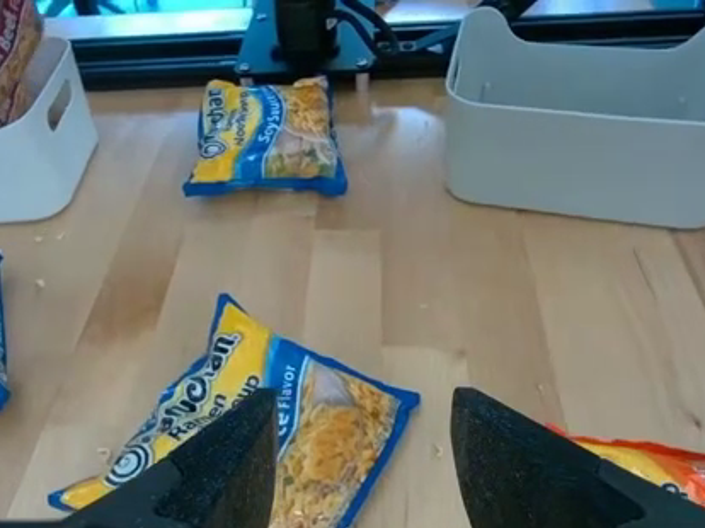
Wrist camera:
Query: Lining up with the blue-and-yellow Maruchan packet at (266, 138) — what's the left/right and up/down move for the gripper (centimeters)? Positive means right and up.
Result: [-4.5, +3.7]
Query: Quick check: fingertips to the blue-and-yellow Maruchan packet at (266, 138), along the approach axis, how far (centimeters)?
Result: 33.4
